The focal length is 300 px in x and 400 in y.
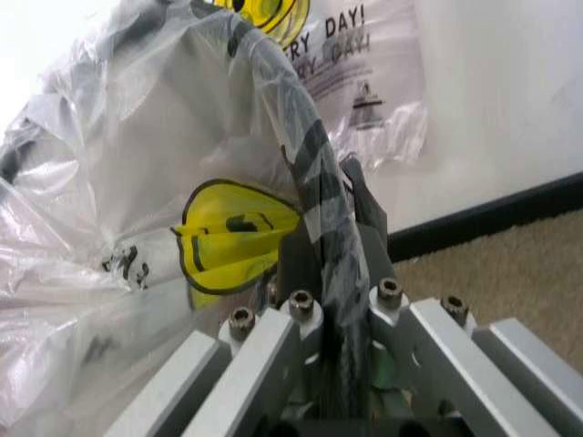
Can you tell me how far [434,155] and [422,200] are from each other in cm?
6.2

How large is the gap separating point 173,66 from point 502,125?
1.402 ft

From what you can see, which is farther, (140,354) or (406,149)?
(406,149)

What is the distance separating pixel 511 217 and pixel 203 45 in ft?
1.66

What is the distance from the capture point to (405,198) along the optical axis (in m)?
0.46

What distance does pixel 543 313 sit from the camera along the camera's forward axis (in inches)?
14.95

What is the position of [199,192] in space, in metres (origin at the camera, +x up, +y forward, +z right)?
(0.011, 0.143, -0.043)

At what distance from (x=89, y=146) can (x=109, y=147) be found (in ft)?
0.04

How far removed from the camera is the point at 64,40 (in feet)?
1.32

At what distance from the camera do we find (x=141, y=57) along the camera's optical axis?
0.14 metres

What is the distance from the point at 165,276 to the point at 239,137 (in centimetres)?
5.8

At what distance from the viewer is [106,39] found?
13.6cm

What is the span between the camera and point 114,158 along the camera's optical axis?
0.14m

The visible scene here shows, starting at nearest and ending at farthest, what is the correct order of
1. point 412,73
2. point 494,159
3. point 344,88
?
point 412,73, point 344,88, point 494,159

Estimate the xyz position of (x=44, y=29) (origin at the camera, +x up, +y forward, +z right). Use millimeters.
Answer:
(196, 397, -333)

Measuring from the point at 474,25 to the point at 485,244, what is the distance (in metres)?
0.26

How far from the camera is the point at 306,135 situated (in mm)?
96

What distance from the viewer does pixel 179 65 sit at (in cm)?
13.0

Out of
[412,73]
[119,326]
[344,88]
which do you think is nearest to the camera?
[119,326]

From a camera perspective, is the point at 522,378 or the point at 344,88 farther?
the point at 344,88

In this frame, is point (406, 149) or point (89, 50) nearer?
point (89, 50)

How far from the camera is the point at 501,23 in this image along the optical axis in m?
0.34

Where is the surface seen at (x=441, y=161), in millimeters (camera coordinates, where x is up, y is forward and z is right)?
(65, 425, 220)
